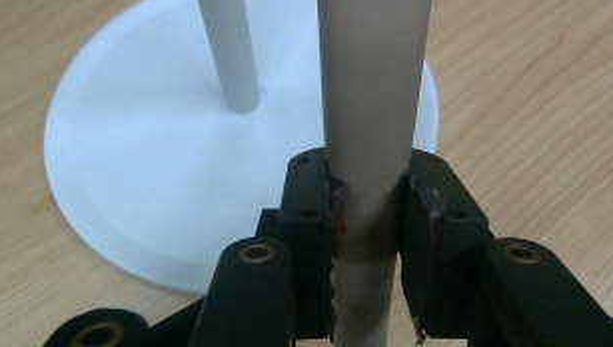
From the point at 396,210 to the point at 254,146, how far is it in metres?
0.141

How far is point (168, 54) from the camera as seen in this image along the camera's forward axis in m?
0.256

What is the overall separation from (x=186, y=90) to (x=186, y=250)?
9.3 cm

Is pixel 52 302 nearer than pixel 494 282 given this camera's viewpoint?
No

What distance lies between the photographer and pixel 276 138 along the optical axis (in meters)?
0.227

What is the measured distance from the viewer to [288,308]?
0.060 m

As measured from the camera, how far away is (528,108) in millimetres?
241

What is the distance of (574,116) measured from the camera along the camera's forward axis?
237mm

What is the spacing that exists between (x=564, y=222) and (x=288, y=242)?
0.186m

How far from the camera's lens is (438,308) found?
0.262 feet

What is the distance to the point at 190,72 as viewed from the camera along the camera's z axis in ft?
0.819

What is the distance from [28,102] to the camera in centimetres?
25.5

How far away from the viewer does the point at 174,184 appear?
216mm

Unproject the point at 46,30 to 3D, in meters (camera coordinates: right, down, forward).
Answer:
(-0.165, -0.091, 0.281)

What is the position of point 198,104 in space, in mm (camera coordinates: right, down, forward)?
(-59, -38, 239)

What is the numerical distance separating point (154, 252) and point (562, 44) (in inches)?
10.39

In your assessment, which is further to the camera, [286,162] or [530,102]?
[530,102]

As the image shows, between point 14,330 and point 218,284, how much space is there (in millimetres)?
182

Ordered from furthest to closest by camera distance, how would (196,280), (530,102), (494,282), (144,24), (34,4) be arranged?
(34,4) > (144,24) > (530,102) > (196,280) > (494,282)

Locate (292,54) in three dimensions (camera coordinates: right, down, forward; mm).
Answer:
(-8, -69, 253)

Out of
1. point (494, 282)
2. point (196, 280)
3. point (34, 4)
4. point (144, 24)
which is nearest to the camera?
point (494, 282)

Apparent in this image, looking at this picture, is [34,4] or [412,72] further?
[34,4]
